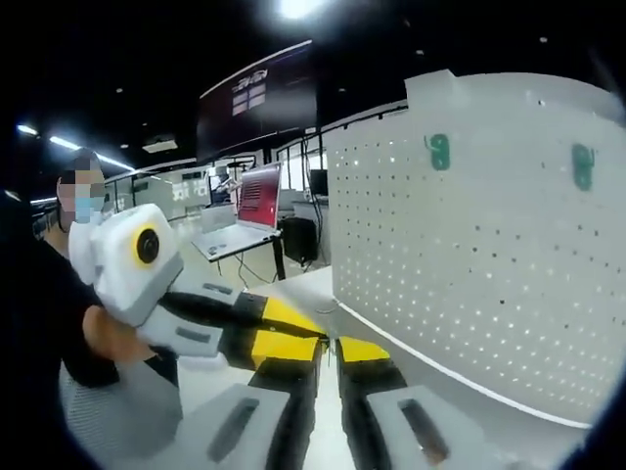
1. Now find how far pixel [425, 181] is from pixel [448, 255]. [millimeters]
About 97 mm
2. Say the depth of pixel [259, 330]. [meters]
About 0.119 m
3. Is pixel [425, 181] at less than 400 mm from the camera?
Yep
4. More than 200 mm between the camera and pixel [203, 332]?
Nope
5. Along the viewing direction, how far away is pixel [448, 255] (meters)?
About 0.227 m
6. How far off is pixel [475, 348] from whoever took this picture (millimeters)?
About 198 mm
